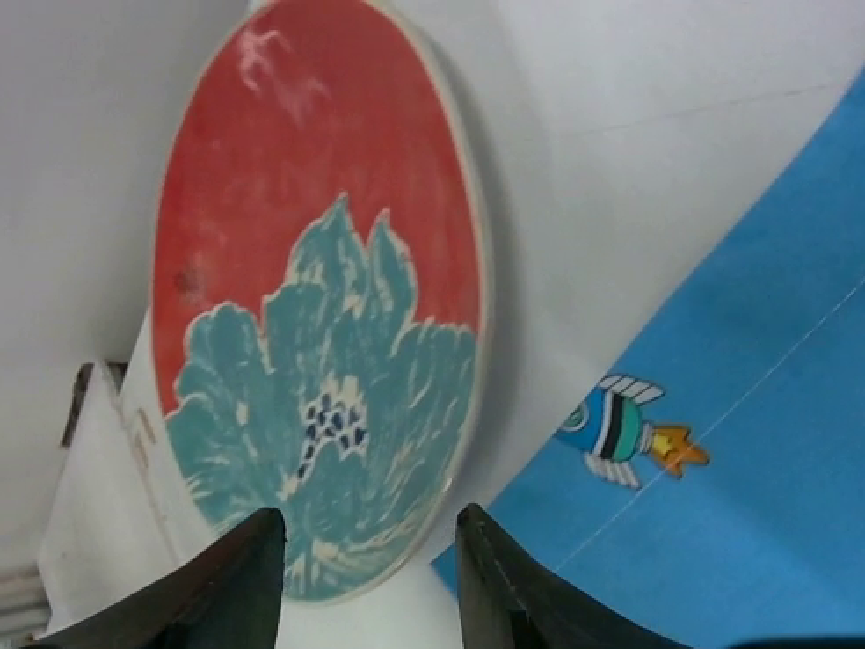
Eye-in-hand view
Input: How far is the plate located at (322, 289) from me, looking through this camera?
A. 249 millimeters B. 428 millimeters
Output: A
Input: What's the remaining forward stroke to the blue cloth located at (799, 352)? Roughly is fine.
Output: 19 millimeters
Input: Operator check: the blue cloth located at (799, 352) left or right of TCP?
A. right B. left
Output: A
Input: how much left or right till im lined up with the plate
Roughly is fine.
Output: Left by 20 millimeters
